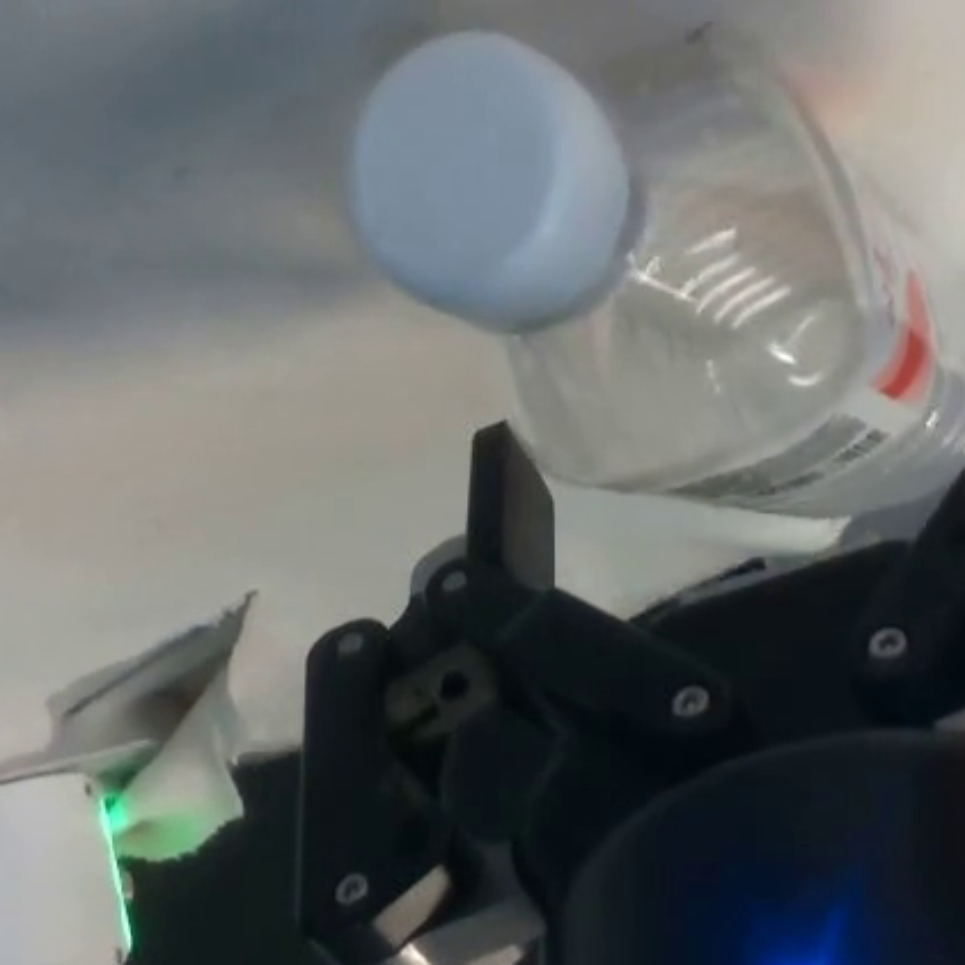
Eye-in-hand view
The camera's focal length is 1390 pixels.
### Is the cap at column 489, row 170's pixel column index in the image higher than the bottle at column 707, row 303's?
no

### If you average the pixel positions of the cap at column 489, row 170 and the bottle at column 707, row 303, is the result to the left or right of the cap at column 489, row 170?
right

